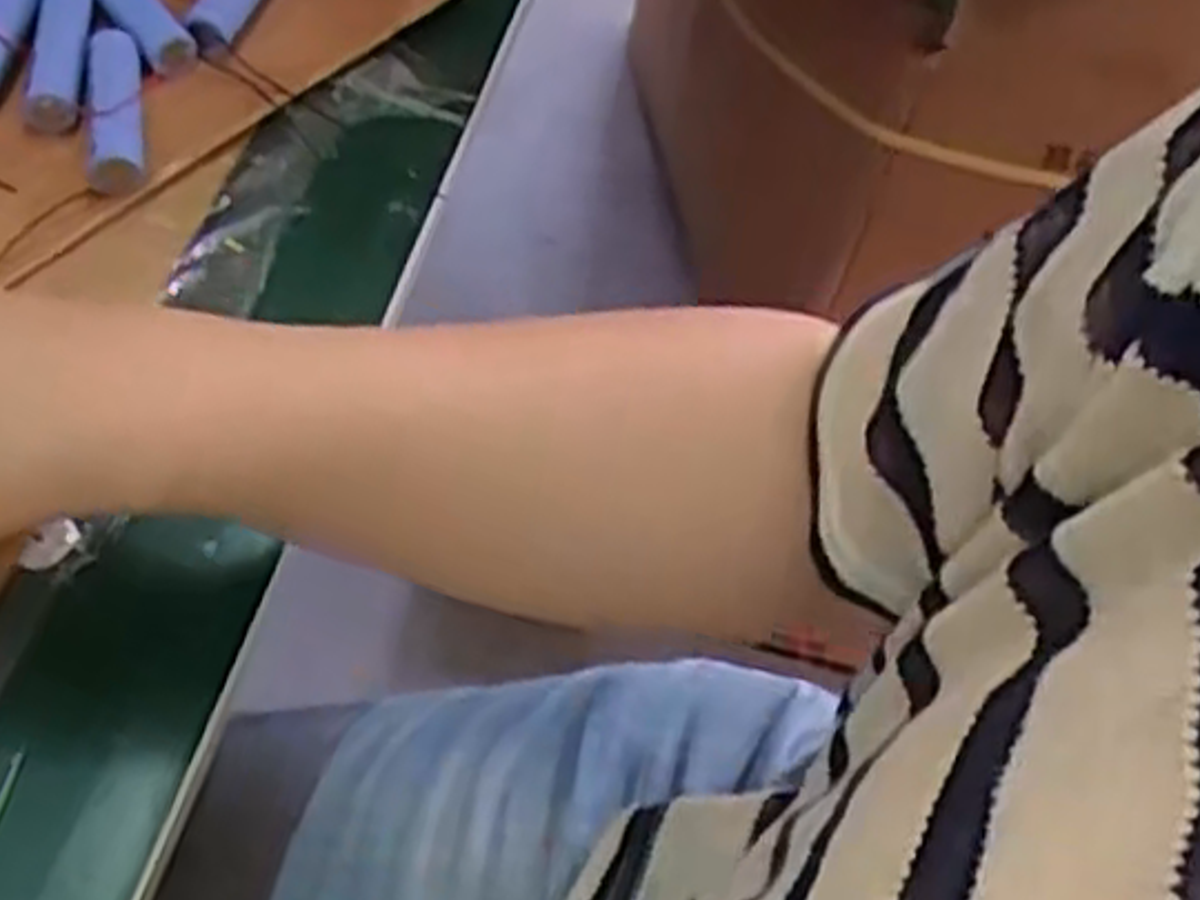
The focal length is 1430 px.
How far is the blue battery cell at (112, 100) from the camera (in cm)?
49.3
